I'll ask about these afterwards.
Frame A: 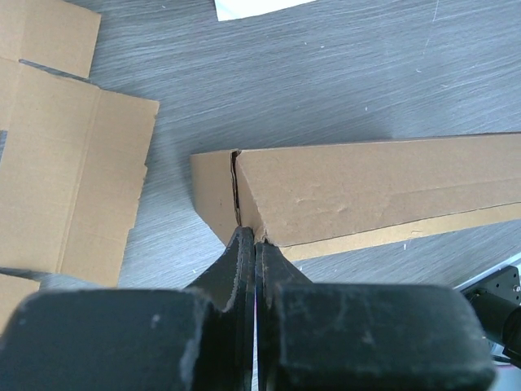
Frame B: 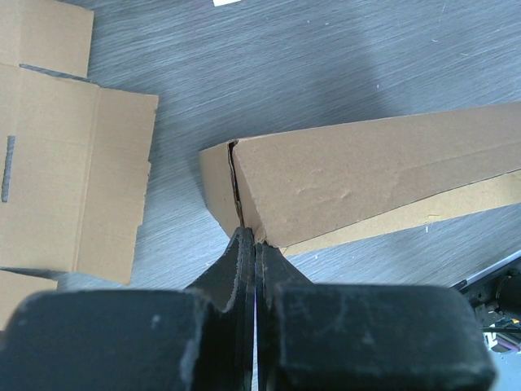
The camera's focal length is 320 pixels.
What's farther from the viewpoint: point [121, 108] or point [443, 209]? point [121, 108]
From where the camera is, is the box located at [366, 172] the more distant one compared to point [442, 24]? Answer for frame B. no
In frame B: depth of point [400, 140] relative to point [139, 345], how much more 13.6 cm
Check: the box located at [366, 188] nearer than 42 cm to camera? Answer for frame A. yes
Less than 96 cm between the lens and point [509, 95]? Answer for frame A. yes
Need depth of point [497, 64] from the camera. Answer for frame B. 40.9 cm
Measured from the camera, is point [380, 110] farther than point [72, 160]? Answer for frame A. yes
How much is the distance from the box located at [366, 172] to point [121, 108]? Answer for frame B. 23.4 cm
